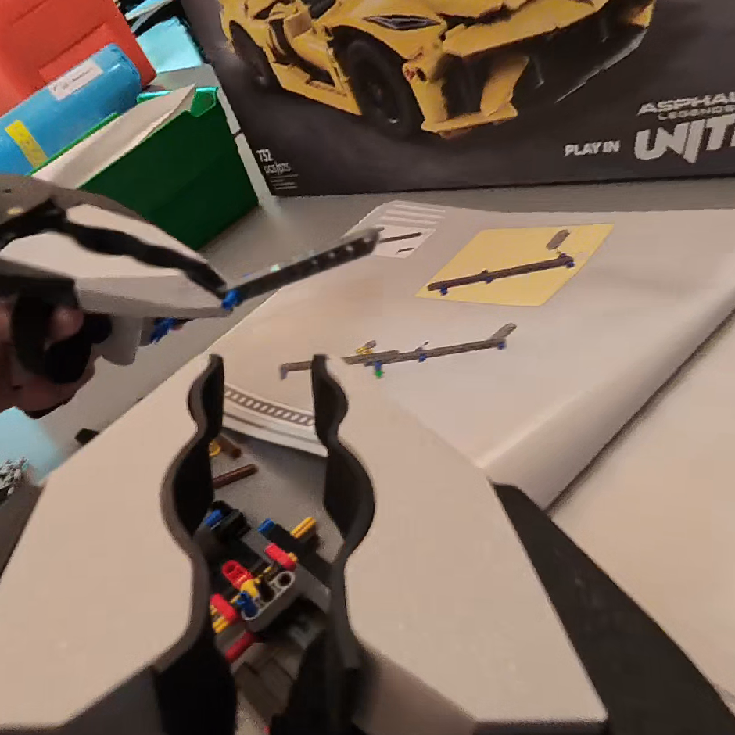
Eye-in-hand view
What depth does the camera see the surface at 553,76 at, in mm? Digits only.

361

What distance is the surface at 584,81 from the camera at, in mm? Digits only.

354

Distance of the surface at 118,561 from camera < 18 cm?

yes

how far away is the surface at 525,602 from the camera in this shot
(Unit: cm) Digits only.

7.7

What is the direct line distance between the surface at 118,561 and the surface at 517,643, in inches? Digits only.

1.9

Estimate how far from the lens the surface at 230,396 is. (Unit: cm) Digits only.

36.2

